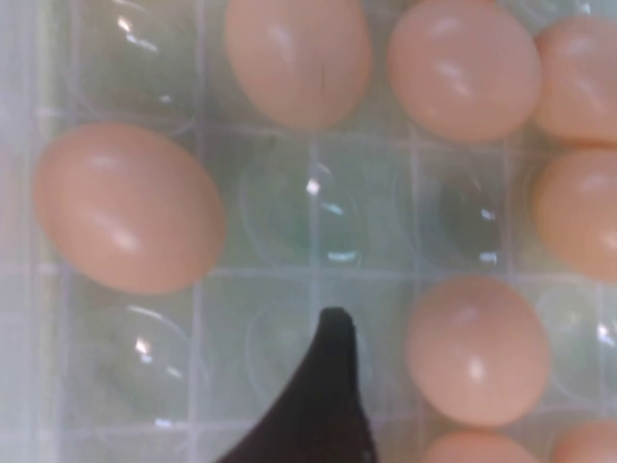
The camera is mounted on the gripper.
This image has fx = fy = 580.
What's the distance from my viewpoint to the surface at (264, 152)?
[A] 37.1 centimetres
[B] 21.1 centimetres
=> B
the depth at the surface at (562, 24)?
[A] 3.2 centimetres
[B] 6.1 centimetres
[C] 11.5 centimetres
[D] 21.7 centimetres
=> D
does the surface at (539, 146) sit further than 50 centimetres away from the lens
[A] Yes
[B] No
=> B
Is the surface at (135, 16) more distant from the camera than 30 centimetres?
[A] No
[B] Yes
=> A
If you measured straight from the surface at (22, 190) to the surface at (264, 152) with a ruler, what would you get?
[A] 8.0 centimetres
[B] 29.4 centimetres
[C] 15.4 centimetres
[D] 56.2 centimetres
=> A
